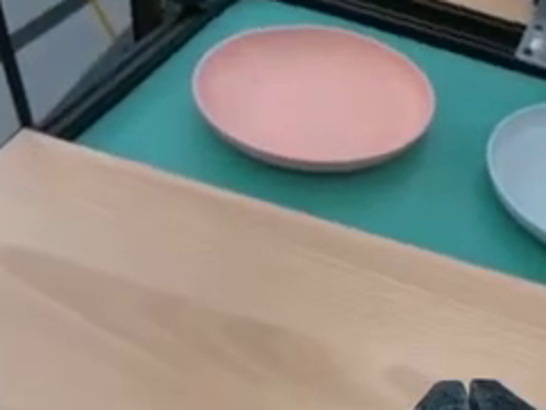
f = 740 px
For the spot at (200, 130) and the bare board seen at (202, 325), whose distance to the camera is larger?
The spot at (200, 130)
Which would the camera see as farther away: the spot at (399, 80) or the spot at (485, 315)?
The spot at (399, 80)
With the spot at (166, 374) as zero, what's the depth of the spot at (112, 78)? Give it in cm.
23.8 cm
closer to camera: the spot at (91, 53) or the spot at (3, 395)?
The spot at (3, 395)
